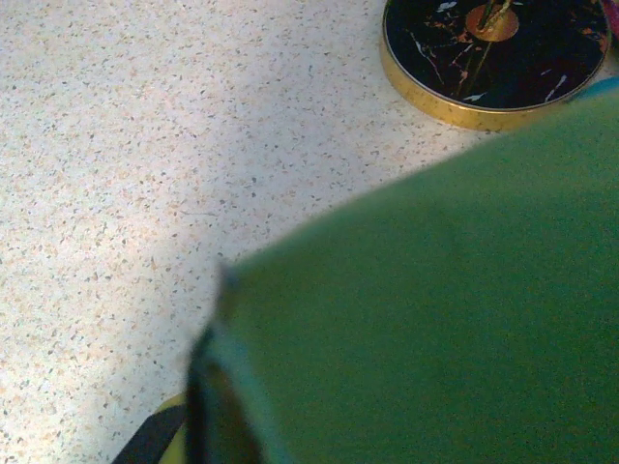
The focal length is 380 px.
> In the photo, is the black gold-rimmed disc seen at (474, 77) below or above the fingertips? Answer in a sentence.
In the photo, the black gold-rimmed disc seen at (474, 77) is above the fingertips.
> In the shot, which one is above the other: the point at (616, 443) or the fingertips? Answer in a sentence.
In the shot, the fingertips are above the point at (616, 443).
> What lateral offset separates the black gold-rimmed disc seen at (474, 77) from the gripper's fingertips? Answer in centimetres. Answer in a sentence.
Measured left/right from the fingertips, the black gold-rimmed disc seen at (474, 77) sits 10.6 centimetres right.
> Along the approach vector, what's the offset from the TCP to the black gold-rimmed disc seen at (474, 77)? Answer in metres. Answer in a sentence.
The axial distance from the jaws to the black gold-rimmed disc seen at (474, 77) is 0.206 metres.
